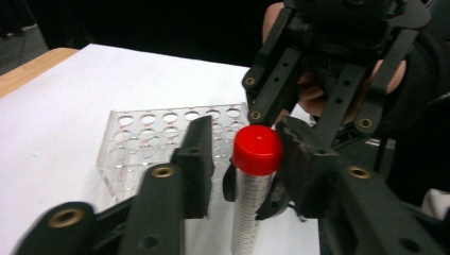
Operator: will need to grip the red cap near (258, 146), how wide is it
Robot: roughly 1.9 centimeters
